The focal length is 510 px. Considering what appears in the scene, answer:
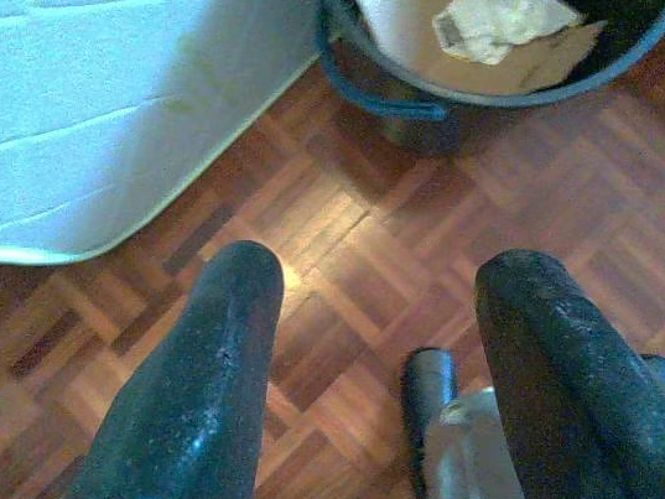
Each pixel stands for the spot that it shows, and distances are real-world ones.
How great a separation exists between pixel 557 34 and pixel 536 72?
4.7 cm

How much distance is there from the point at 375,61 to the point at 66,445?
0.633 metres

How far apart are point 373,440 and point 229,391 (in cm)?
62.2

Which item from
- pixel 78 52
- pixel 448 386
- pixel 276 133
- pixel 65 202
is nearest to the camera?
pixel 78 52

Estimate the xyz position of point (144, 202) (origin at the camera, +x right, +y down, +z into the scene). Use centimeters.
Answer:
(-23.6, -5.9, 62.9)

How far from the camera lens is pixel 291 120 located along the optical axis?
0.680 metres

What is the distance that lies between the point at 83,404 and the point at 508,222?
2.023ft

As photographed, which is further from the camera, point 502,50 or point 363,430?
point 363,430

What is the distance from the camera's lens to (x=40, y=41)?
1.100 feet

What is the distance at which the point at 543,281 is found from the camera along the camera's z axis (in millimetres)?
85

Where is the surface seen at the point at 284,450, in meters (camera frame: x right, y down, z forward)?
(-0.063, 0.260, 0.647)

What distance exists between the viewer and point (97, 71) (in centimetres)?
39.4

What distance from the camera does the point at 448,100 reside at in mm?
382

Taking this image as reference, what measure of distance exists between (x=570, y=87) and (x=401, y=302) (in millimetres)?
353

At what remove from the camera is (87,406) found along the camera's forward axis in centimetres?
67.3

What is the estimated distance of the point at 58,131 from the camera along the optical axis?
414 mm

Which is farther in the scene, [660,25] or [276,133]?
[276,133]

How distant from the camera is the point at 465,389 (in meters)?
0.633

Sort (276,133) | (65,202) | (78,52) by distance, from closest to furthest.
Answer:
(78,52), (65,202), (276,133)

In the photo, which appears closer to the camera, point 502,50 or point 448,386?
point 502,50

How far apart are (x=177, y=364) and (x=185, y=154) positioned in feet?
1.925

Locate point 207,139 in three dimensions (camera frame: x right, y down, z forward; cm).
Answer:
(-15.8, -13.8, 62.9)

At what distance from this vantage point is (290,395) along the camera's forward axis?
0.652m
